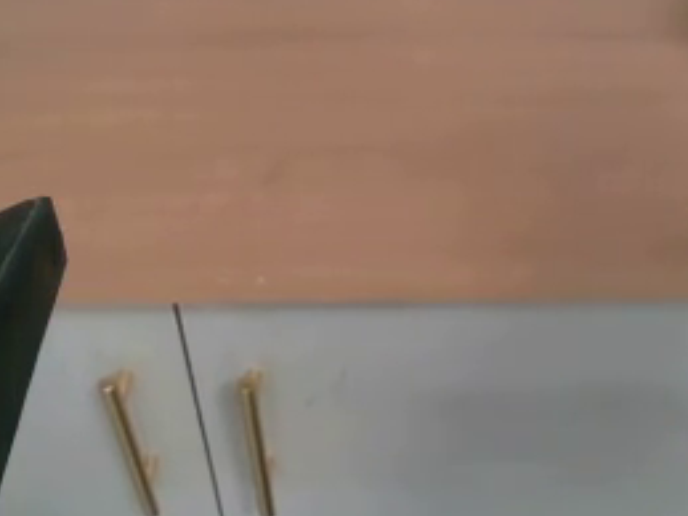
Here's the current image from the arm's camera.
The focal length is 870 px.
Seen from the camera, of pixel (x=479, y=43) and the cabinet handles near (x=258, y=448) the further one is pixel (x=479, y=43).
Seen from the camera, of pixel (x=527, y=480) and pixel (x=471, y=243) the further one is pixel (x=527, y=480).
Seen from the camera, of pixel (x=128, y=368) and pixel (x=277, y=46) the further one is pixel (x=277, y=46).
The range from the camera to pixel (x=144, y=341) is forty-nine centimetres.
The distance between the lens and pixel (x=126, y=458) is fifty-four centimetres.
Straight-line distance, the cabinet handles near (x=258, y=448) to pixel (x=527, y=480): twenty centimetres.
